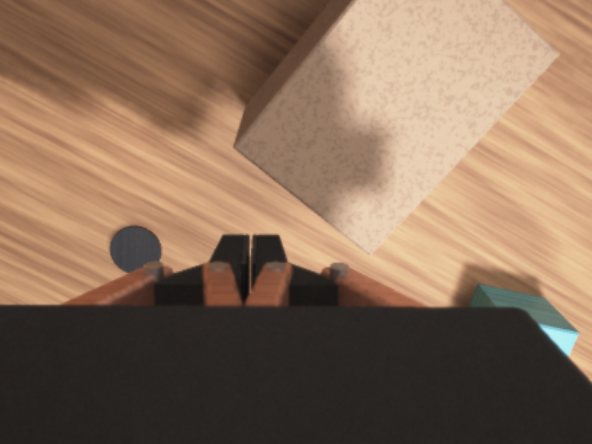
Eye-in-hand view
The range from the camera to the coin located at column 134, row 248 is 24.9 centimeters.
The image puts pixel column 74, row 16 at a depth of 21.8 centimeters.
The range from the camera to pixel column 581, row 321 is 27.3 centimeters.
